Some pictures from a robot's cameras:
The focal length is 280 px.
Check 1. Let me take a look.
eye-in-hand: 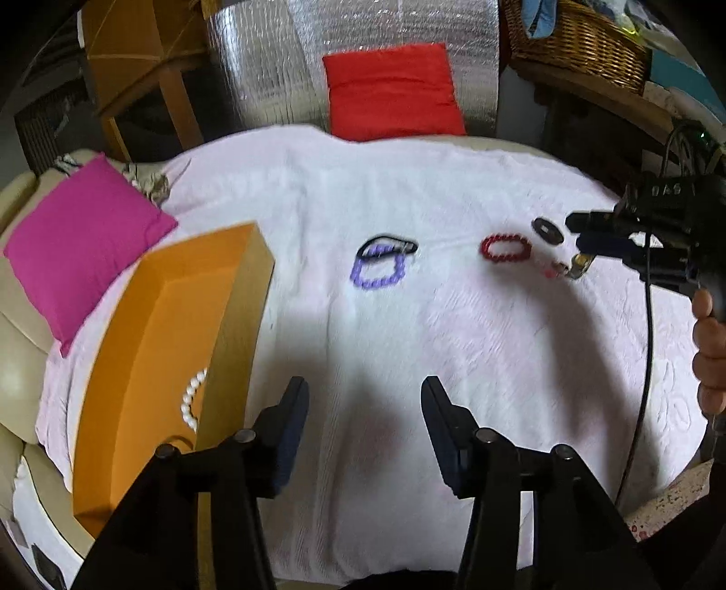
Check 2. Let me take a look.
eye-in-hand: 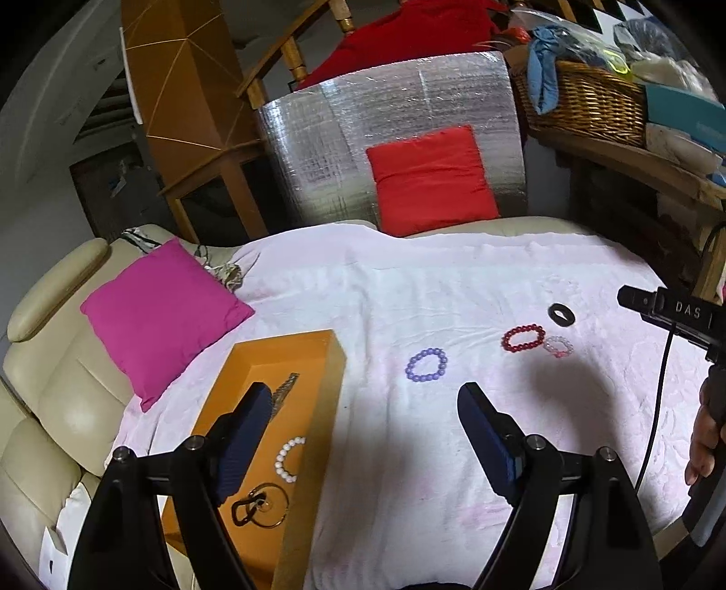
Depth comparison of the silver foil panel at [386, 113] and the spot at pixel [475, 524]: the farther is the silver foil panel at [386, 113].
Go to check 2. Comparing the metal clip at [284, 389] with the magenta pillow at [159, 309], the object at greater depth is the magenta pillow.
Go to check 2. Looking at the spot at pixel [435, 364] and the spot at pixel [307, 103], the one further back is the spot at pixel [307, 103].
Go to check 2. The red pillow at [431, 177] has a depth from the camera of 84.9 centimetres.
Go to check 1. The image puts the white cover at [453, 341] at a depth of 23.3 centimetres.
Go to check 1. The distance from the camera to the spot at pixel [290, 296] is 29.5 centimetres.
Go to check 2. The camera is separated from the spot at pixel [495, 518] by 20.1 centimetres.
